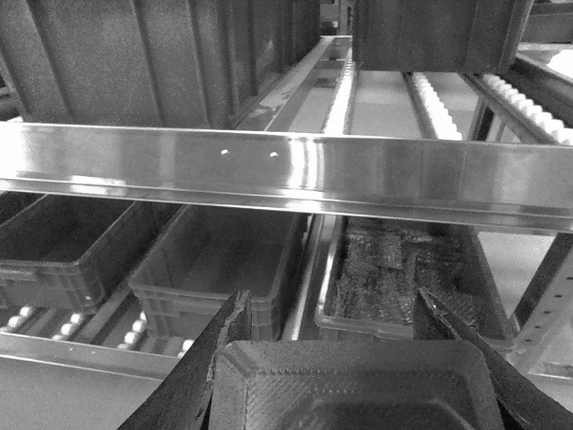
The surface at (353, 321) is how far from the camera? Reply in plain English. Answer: The camera is separated from the surface at (353, 321) by 69.1 centimetres.
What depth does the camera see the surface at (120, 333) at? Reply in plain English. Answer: From the viewpoint of this photo, the surface at (120, 333) is 93.0 centimetres away.
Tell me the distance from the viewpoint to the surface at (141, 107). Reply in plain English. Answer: From the lens, the surface at (141, 107) is about 49.9 centimetres away.
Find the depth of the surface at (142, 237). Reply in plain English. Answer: In this image, the depth of the surface at (142, 237) is roughly 115.7 centimetres.
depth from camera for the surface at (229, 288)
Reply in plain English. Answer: The picture puts the surface at (229, 288) at a depth of 102.3 centimetres.
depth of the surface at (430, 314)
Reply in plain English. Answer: From the look of it, the surface at (430, 314) is 7.6 centimetres from the camera.
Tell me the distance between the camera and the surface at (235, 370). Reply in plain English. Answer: From the viewpoint of this photo, the surface at (235, 370) is 7.4 centimetres away.
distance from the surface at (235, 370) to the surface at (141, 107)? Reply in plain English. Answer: Measured point to point, the surface at (235, 370) and the surface at (141, 107) are 49.1 centimetres apart.
